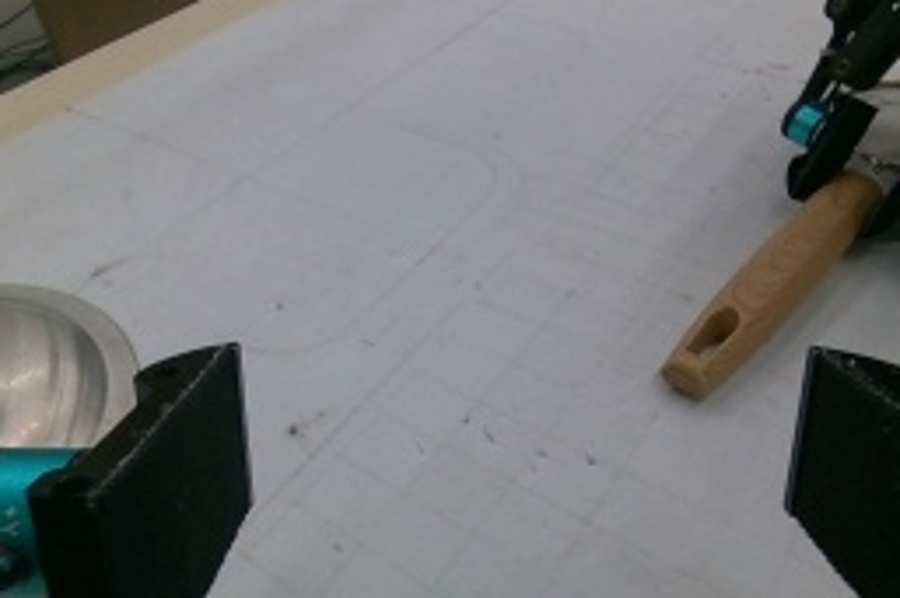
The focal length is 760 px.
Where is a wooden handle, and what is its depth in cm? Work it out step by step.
Position in the image: (803, 250)
Endpoints: (748, 259), (794, 302)
Size in the image = √((794 − 748)² + (302 − 259)²) = 63 px
Real size ≈ 2.0 cm
Distance from the camera = focal length × real size / size in the image = 760 × 2.0 / 63 = 24.1 cm
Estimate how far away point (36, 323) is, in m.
0.271
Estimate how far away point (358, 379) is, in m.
0.249
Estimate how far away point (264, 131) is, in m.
0.367
